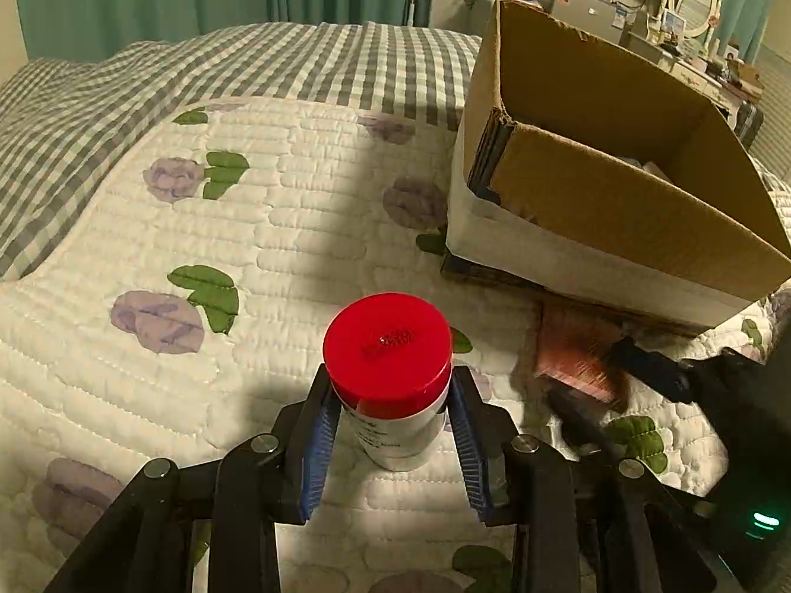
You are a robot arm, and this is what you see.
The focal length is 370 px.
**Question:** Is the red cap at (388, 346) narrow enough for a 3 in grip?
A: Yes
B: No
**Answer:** A

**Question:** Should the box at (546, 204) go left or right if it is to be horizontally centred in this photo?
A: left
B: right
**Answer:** A

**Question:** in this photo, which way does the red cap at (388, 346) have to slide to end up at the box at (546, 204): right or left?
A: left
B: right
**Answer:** B

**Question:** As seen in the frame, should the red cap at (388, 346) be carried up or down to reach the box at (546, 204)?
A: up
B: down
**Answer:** A

